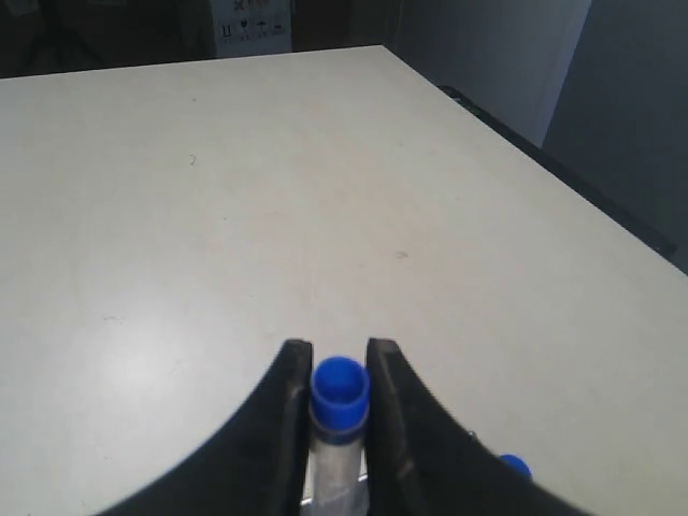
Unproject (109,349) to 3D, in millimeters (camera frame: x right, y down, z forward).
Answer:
(-138, 67, 316)

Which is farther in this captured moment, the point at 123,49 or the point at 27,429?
the point at 123,49

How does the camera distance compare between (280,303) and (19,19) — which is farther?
(19,19)

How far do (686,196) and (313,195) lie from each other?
1.840 feet

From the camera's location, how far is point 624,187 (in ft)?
2.71

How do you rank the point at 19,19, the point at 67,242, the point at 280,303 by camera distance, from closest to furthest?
the point at 280,303, the point at 67,242, the point at 19,19

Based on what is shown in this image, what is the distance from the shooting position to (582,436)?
29.5 cm

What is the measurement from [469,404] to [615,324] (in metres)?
0.13

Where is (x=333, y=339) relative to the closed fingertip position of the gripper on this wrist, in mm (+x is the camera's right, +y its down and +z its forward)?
(-5, 33, 215)

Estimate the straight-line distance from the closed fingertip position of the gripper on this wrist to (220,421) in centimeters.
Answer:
19.0

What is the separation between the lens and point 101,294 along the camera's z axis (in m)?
0.35

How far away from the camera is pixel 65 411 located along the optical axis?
283mm

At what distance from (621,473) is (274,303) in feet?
0.72

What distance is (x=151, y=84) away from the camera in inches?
23.79

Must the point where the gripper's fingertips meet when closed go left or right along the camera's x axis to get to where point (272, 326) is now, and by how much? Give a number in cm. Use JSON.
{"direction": "left", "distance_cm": 4.4}

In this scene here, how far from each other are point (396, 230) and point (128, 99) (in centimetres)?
33.9

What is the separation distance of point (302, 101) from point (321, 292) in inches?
12.02

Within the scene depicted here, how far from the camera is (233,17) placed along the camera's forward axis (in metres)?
1.40

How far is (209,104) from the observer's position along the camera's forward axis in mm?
577

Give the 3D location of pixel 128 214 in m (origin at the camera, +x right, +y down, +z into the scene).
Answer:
(-0.168, -0.017, 0.418)

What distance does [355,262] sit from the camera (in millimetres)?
394

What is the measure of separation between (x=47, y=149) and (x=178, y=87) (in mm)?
172

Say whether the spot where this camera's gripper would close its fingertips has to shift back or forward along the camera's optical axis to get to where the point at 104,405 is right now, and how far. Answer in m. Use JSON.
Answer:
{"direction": "forward", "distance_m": 0.168}

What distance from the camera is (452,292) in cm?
37.6

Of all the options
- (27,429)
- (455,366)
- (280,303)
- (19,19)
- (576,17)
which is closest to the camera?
(27,429)

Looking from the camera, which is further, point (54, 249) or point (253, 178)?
point (253, 178)

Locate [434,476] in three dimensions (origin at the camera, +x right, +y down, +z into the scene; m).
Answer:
(0.012, 0.031, 0.068)
